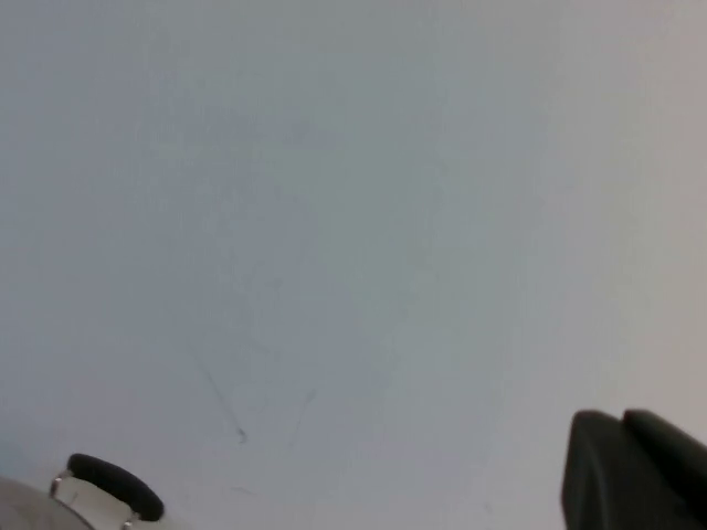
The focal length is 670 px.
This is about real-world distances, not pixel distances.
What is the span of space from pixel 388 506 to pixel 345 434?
0.217 feet

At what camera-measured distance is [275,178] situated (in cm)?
46.6

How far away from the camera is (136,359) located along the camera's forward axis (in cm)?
51.4

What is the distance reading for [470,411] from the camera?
19.31 inches

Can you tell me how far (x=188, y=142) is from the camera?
0.47m

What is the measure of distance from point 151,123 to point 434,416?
29.1cm

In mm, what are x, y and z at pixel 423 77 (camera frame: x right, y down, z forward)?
(47, -131, 436)

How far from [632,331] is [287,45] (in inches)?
11.89

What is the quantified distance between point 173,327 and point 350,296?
0.449 ft

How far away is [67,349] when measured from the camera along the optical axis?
20.45 inches

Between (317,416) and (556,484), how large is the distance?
0.18m

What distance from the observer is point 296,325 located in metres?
0.49

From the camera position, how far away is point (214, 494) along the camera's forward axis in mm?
528

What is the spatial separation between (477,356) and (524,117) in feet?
0.55

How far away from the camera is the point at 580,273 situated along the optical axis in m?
0.46

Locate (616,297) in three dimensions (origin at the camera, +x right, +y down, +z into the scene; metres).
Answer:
(0.180, 0.012, 0.458)

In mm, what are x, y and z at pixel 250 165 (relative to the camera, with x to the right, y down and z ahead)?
(-70, -80, 466)

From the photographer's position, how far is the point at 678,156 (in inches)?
16.94
